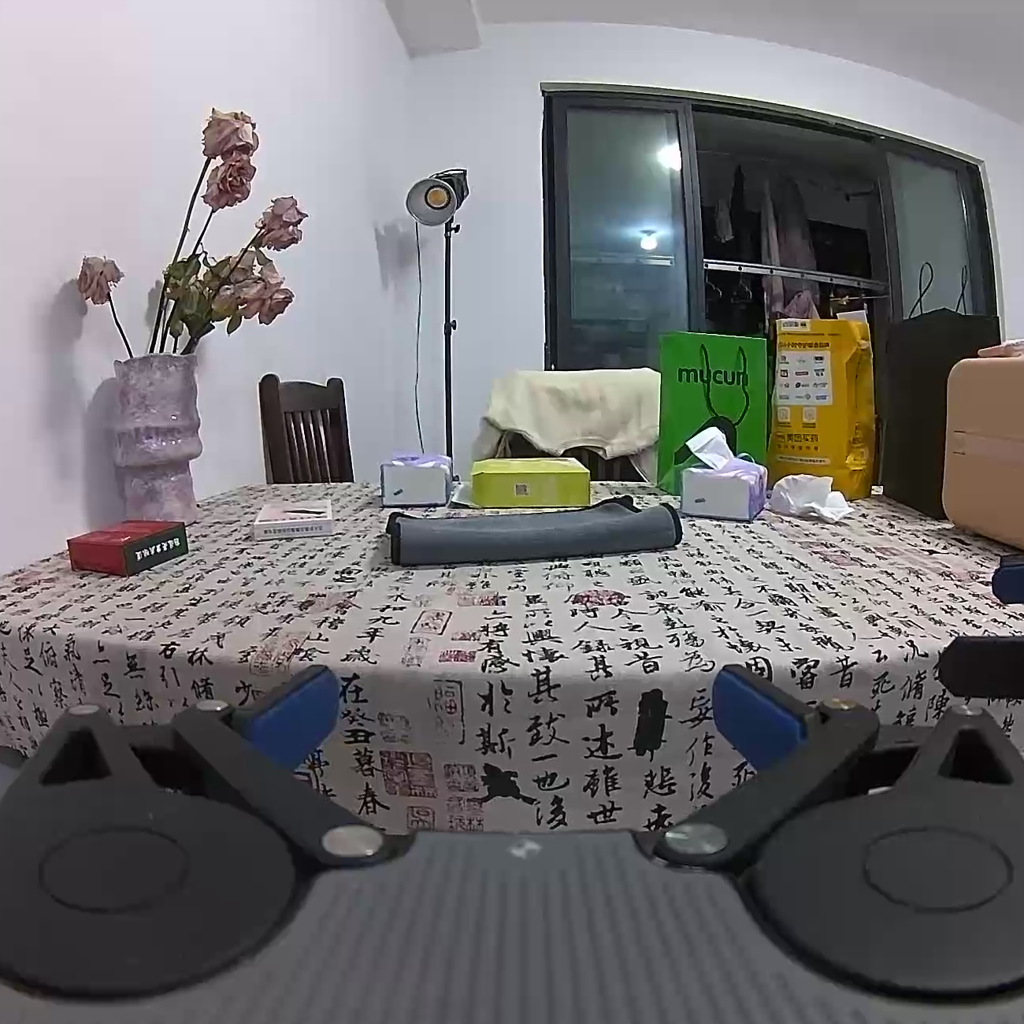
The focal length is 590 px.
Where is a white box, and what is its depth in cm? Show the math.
Position in the image: (409, 485)
Endpoints: (381, 484), (450, 484)
Size in the image = 450 - 381 = 69 px
True size: about 10.1 cm
Distance from the camera = focal length * true size / size in the image = 590 * 10.1 / 69 = 86.4 cm
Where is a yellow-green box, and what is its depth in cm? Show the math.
Position in the image: (501, 481)
Endpoints: (472, 483), (589, 482)
Size in the image = sqrt((589 - 472)^2 + (483 - 482)^2) = 117 px
True size: about 16.6 cm
Distance from the camera = focal length * true size / size in the image = 590 * 16.6 / 117 = 83.7 cm
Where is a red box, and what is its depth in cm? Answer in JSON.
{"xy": [134, 545], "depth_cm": 49.7}
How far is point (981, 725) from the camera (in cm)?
7.1
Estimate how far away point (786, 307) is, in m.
3.080
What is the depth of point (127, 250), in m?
0.663
